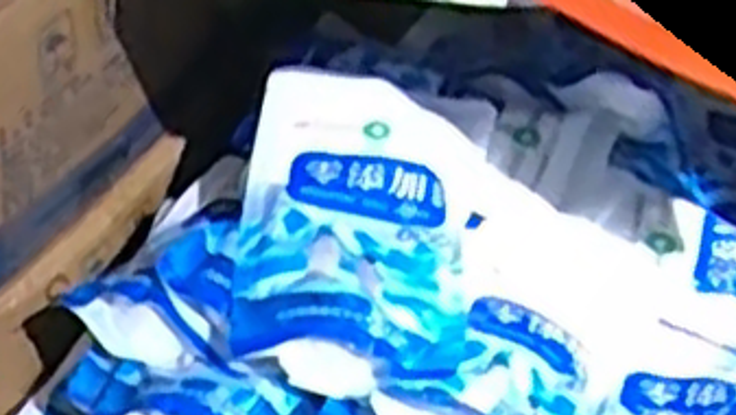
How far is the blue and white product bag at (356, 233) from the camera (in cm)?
64.5
